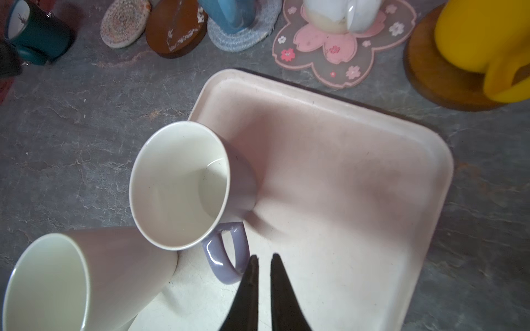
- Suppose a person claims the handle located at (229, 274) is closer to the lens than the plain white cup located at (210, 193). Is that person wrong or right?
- right
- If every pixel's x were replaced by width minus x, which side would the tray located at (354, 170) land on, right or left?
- left
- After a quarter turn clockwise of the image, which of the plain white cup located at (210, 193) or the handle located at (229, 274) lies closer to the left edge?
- the handle
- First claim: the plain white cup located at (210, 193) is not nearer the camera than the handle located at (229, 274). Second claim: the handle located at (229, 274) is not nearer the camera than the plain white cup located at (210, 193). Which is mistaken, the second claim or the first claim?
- the second claim
